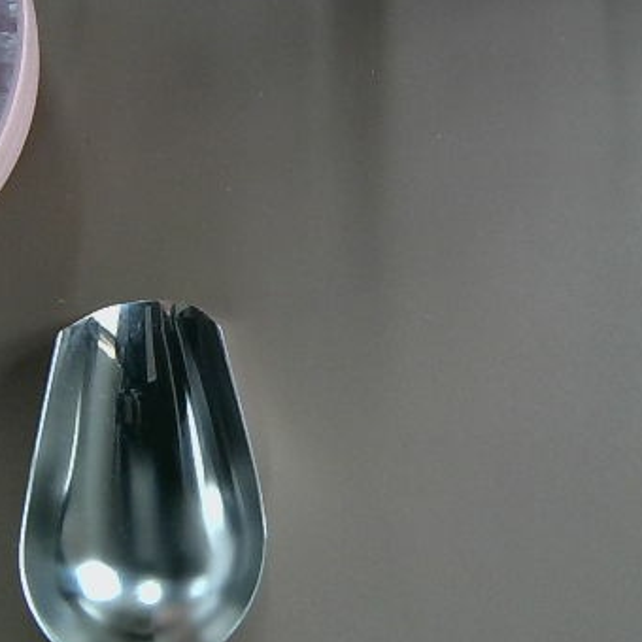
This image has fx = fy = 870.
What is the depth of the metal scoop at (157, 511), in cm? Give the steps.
Actual span ~ 9.6 cm
Endpoints: (28, 495), (266, 525)
Apparent span = sqrt((266 - 28)**2 + (525 - 495)**2) = 240 px
Distance from the camera = focal length * actual span / apparent span = 870 * 9.6 / 240 = 34.8 cm
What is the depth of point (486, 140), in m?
0.389
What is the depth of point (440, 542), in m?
0.377
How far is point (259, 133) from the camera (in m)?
0.391
